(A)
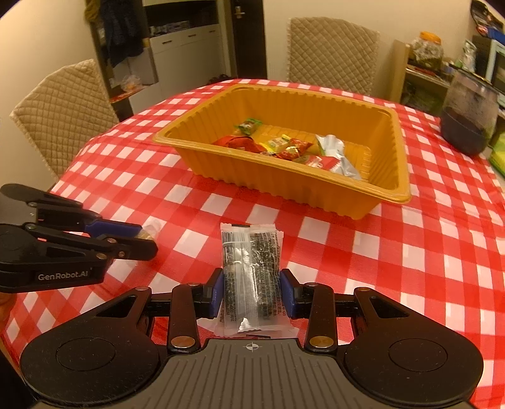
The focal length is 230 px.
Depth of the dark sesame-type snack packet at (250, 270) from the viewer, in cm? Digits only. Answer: 13.6
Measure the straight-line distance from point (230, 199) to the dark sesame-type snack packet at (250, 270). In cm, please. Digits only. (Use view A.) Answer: 13.7
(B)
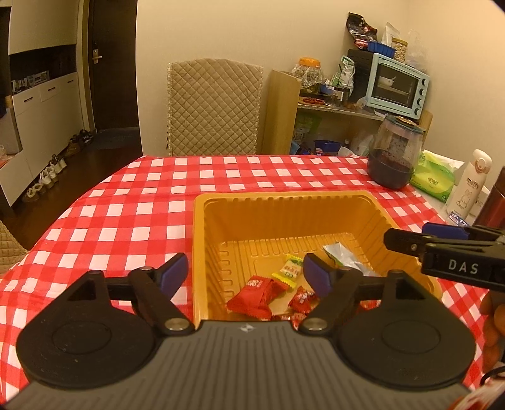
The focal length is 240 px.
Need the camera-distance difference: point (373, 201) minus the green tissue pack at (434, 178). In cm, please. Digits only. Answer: -15.7
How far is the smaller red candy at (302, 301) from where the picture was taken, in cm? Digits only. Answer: 23.7
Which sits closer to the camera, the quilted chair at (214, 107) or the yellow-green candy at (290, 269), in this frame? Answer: yellow-green candy
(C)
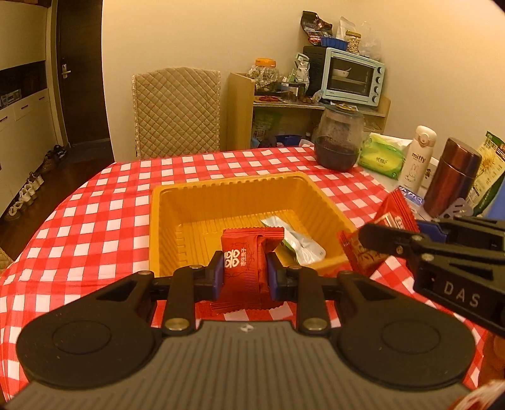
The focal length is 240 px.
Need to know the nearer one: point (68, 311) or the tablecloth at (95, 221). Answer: point (68, 311)
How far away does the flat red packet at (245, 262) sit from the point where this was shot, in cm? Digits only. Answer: 13.8
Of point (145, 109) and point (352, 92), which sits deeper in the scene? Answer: point (352, 92)
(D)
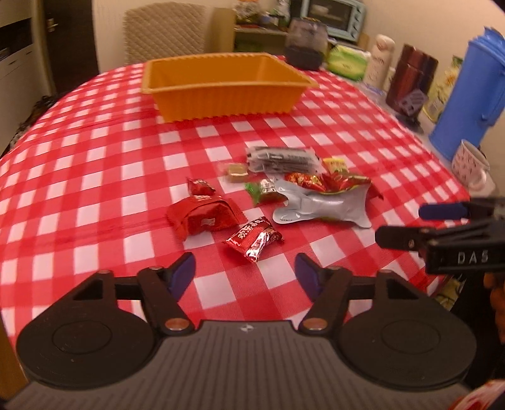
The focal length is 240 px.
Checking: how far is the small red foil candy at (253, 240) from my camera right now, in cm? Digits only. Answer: 19.6
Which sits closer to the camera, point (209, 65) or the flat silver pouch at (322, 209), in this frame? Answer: flat silver pouch at (322, 209)
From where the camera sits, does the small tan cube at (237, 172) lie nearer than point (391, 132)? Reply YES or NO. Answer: YES
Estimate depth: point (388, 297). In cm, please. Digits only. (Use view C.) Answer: 7.0
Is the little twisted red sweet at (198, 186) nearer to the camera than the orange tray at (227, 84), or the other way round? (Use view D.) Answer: little twisted red sweet
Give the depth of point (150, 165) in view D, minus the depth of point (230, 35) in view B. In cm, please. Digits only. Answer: -72.6
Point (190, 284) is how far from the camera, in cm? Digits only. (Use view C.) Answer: 8.6
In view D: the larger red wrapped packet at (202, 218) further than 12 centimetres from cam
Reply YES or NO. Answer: YES
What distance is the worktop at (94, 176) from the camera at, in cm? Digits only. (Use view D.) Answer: 24.7
